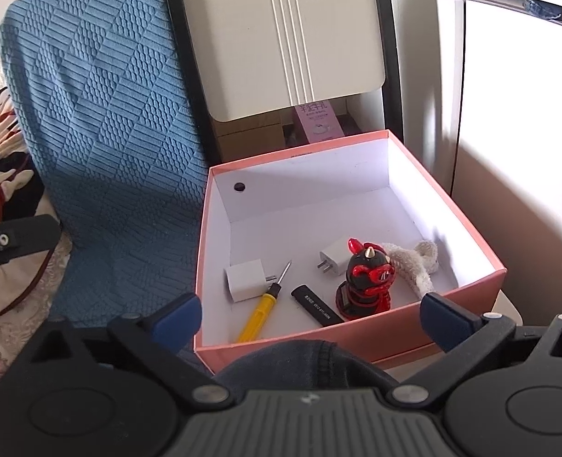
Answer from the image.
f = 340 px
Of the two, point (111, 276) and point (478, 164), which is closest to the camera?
Point (478, 164).
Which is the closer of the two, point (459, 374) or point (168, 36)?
Point (459, 374).
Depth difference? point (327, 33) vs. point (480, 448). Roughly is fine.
41 cm.
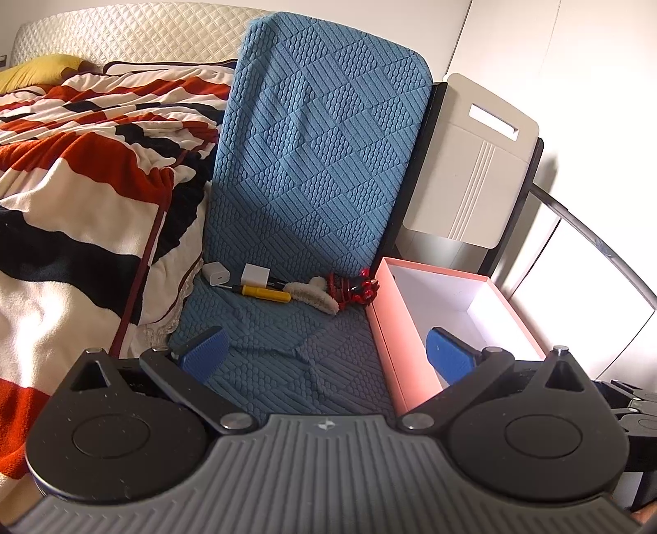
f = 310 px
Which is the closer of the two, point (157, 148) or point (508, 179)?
Point (157, 148).
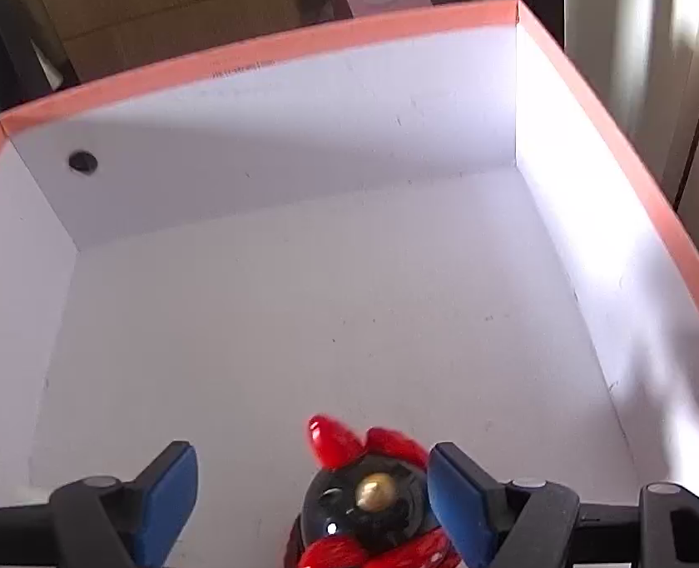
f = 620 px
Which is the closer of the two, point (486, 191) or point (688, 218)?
Point (486, 191).
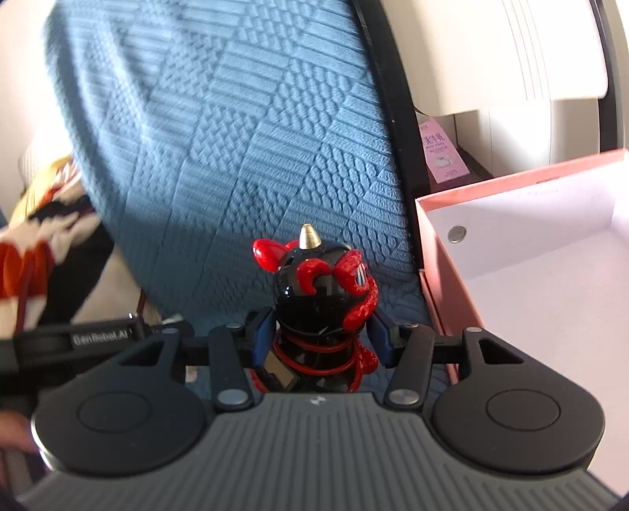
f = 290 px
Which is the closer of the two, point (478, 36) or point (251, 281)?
Point (478, 36).
